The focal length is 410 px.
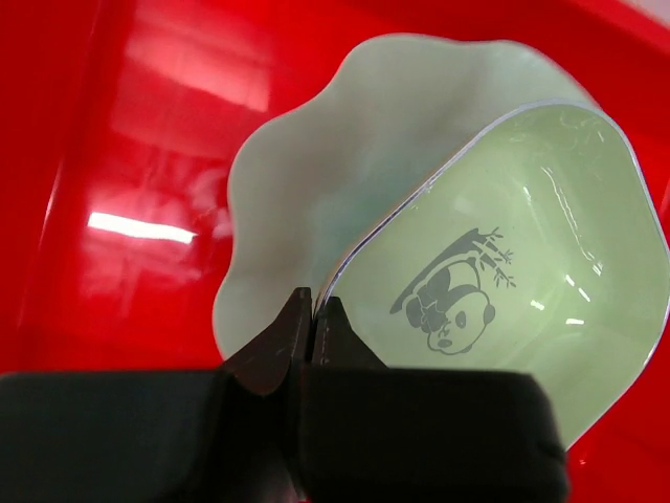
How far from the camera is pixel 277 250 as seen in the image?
0.614 feet

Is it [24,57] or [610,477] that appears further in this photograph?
[610,477]

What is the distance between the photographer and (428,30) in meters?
0.229

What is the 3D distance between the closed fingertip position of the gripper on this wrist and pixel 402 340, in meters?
0.053

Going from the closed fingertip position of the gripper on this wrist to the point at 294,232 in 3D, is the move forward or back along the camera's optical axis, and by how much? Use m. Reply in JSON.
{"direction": "forward", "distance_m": 0.042}

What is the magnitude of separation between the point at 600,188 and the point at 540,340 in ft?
0.246

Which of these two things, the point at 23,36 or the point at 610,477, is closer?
the point at 23,36

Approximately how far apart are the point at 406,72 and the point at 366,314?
11.2 centimetres

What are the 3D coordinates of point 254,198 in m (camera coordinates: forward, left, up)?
(0.175, 0.034, 0.024)

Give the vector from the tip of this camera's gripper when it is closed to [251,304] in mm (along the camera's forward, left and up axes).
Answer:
(35, 31, -5)

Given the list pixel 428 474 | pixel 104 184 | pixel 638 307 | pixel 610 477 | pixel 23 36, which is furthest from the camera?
pixel 610 477

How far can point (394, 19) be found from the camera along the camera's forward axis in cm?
22.7

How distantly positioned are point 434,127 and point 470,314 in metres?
0.096

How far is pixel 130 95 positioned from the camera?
0.211 meters

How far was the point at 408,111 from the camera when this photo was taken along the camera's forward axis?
20.2cm

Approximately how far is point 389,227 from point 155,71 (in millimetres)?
150

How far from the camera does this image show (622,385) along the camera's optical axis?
0.594 feet

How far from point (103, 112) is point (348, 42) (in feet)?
0.456

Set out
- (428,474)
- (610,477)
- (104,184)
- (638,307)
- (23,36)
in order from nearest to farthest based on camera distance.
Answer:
(428,474) → (23,36) → (638,307) → (104,184) → (610,477)

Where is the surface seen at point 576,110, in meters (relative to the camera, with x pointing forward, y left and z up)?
(0.161, -0.095, 0.057)

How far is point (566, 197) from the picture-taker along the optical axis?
0.184 m

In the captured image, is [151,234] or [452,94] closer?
[452,94]

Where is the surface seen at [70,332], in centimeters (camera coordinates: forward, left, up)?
(21.7, 14.1, -4.1)

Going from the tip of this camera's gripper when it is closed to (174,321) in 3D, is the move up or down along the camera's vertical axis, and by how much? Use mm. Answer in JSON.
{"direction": "down", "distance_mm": 20}

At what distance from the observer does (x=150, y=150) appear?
8.56 inches

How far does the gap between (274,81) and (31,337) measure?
7.31 inches

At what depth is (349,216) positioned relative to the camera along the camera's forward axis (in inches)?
8.05
